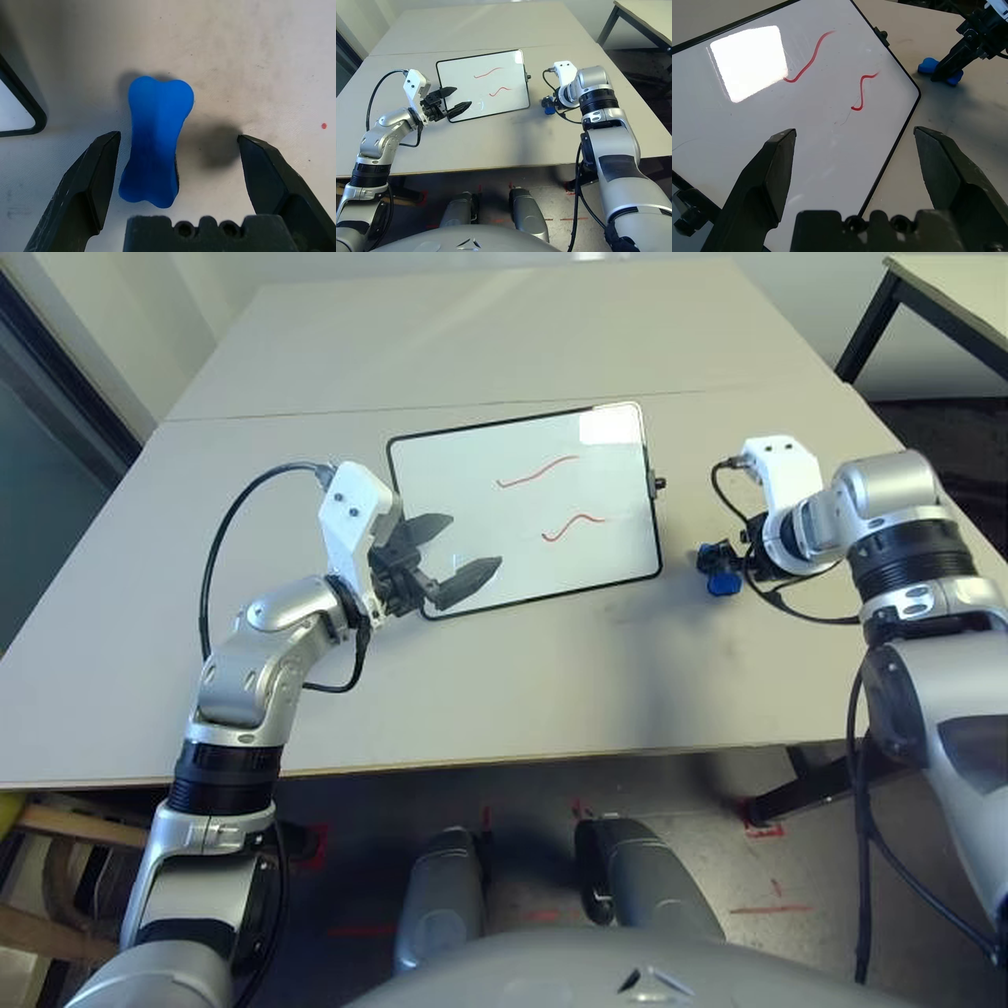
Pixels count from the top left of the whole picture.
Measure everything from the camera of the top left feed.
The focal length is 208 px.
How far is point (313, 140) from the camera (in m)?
0.146
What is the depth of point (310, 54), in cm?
13.5
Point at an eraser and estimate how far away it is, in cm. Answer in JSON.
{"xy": [156, 140], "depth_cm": 12.8}
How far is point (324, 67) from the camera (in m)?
0.137
